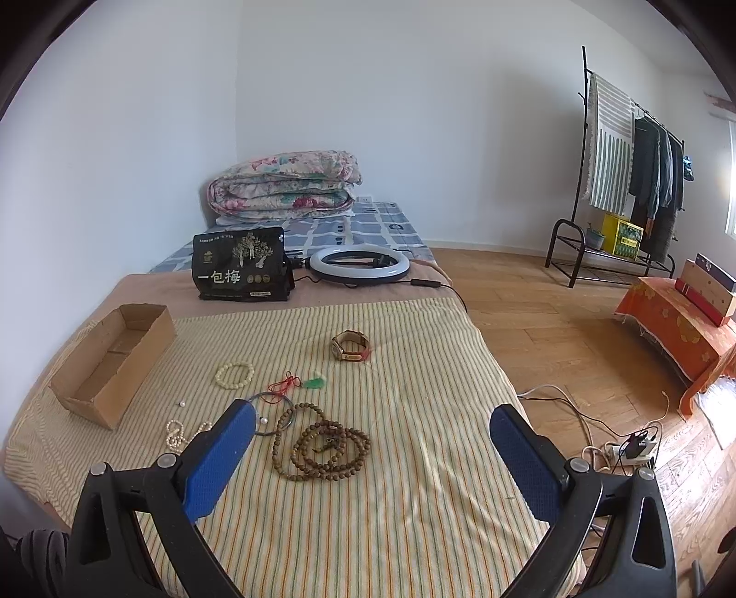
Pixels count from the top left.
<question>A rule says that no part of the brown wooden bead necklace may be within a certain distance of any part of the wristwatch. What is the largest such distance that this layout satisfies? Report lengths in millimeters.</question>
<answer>107 mm</answer>
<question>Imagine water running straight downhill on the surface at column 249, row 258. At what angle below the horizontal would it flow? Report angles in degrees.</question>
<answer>71°</answer>
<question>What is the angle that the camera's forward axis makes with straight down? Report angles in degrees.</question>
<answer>61°</answer>
